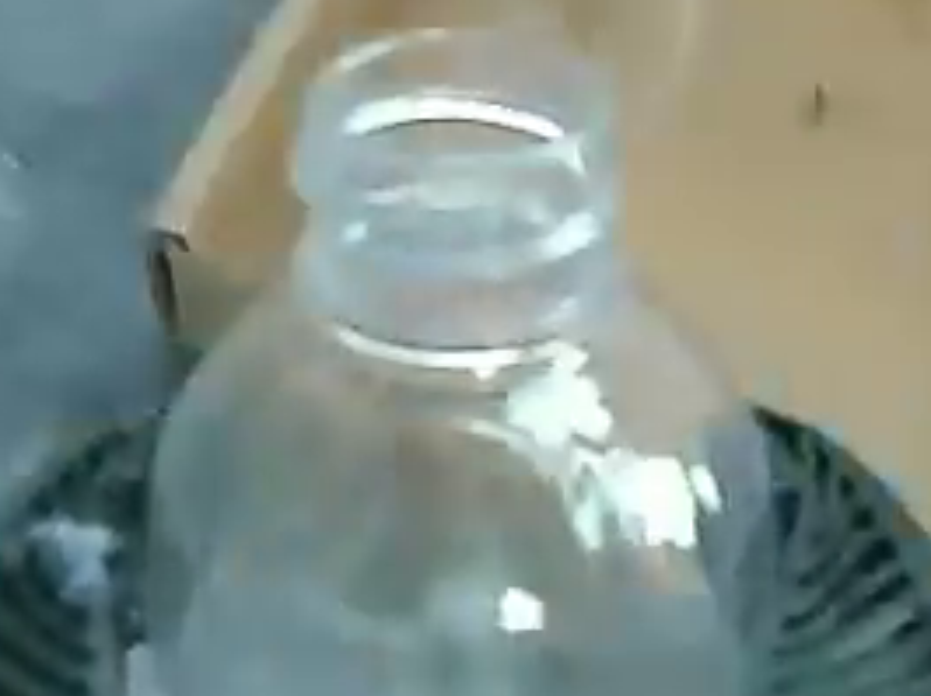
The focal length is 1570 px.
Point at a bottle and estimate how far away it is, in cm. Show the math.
Pixel: (456, 666)
Opposite edges: (156, 486), (748, 537)
Size in the image = √((748 - 156)² + (537 - 486)²) = 594 px
True size ≈ 3.8 cm
Depth = focal length · true size / size in the image = 1570 · 3.8 / 594 = 10.0 cm
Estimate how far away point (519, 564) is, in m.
0.094
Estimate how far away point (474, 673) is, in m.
0.095
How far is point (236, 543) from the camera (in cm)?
9.7
